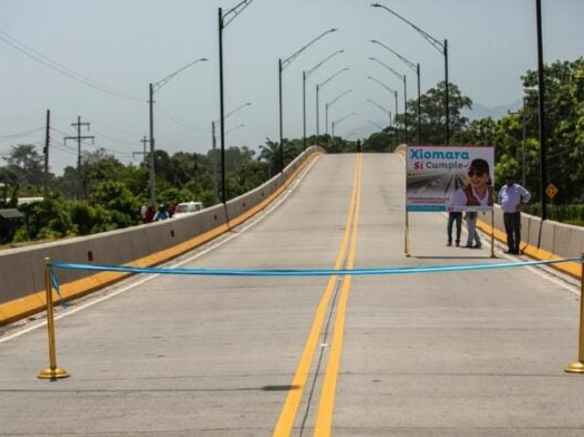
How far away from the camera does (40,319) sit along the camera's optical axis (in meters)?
15.2

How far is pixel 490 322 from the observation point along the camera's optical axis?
45.3 feet

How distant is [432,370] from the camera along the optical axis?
33.8 ft

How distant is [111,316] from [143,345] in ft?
10.2

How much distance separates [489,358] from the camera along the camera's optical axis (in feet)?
36.0

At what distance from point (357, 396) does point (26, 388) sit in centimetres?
313

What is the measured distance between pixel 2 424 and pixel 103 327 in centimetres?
580

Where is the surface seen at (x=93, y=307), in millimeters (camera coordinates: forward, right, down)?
(16605, -3085, 1378)

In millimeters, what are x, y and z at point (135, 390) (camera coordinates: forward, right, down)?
(9583, -1401, 1546)

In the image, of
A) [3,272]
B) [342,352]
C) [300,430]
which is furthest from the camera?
[3,272]

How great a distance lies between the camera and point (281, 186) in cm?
6225

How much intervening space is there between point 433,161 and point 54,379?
693 inches

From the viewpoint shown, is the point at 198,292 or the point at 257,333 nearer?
the point at 257,333

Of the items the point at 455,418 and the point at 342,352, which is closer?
the point at 455,418

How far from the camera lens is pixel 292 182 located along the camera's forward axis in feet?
222

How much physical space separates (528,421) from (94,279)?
12391mm

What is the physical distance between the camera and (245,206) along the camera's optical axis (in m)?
44.8

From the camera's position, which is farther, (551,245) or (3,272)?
(551,245)

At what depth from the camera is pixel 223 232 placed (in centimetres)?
3613

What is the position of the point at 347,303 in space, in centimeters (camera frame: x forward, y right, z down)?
(1599, 84, 128)

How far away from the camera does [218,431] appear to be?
7854 mm

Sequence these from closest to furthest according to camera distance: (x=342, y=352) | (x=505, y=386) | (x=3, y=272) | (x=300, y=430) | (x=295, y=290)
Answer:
(x=300, y=430)
(x=505, y=386)
(x=342, y=352)
(x=3, y=272)
(x=295, y=290)

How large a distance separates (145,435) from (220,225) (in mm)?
28811
